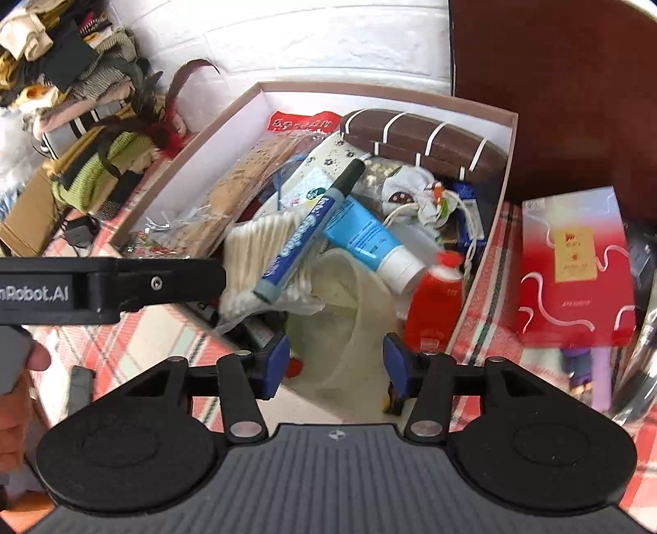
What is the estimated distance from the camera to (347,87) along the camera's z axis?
0.281 m

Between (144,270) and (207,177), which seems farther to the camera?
(207,177)

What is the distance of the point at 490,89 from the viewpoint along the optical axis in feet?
0.702

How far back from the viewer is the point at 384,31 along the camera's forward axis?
0.744 feet

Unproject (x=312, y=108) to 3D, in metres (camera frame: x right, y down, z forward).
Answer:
(-0.028, -0.183, 0.326)

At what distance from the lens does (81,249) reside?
1.574 ft

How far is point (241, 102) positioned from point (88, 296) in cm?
32.9

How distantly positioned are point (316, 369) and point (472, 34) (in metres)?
0.281

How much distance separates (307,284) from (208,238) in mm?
93

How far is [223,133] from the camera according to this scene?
31.6 centimetres

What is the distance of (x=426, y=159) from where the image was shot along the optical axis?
0.775 ft

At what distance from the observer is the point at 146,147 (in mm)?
452

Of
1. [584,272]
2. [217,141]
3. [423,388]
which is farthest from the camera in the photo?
[217,141]

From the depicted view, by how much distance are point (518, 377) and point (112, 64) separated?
59.4 centimetres

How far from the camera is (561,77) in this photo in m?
0.161

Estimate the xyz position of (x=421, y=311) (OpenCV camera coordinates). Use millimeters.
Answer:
(55, 30, 195)

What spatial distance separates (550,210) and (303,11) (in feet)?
1.029

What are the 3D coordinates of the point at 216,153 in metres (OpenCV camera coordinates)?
(-0.138, -0.129, 0.318)

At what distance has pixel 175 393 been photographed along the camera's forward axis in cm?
6.5

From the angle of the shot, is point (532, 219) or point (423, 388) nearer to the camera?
point (423, 388)

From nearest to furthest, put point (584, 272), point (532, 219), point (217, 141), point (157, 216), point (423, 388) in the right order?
point (423, 388)
point (584, 272)
point (532, 219)
point (157, 216)
point (217, 141)

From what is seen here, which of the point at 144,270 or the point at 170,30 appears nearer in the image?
the point at 144,270

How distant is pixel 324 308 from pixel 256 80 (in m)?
0.335
